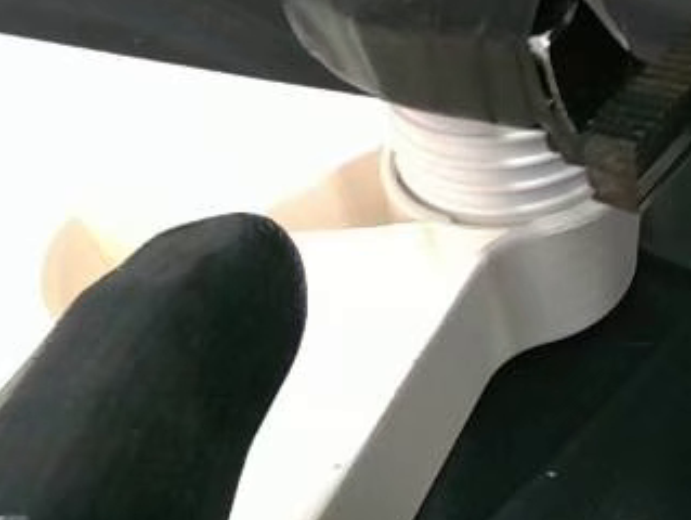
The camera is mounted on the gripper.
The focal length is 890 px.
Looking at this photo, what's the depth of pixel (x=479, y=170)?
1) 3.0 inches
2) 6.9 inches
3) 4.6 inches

2

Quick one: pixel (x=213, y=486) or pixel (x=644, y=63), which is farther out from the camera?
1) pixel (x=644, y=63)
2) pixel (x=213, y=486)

1

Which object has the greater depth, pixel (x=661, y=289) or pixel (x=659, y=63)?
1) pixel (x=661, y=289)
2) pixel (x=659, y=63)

1

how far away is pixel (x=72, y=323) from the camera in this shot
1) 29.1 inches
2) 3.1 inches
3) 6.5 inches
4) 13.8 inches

2

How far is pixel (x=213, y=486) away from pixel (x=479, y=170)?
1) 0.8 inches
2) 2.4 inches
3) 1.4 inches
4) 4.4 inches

4

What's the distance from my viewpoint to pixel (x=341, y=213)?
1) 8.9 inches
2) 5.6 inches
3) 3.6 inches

1

